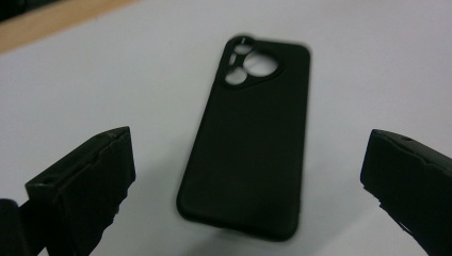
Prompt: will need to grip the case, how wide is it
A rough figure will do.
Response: 3 inches

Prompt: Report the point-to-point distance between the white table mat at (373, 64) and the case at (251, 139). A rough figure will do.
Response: roughly 5 inches

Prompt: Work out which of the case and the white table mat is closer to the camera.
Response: Looks like the case.

